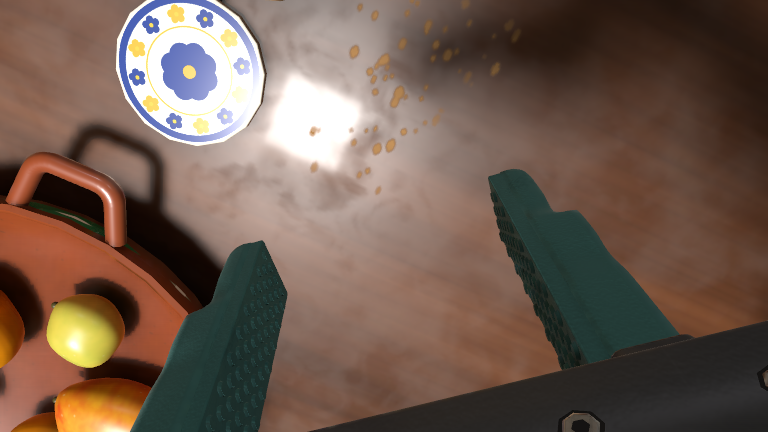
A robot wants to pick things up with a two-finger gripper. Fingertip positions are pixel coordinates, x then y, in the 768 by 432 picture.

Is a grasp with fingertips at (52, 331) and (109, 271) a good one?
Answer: Yes

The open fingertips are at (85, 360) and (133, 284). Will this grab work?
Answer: Yes

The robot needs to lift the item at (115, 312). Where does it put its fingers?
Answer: [[37, 290], [159, 332]]

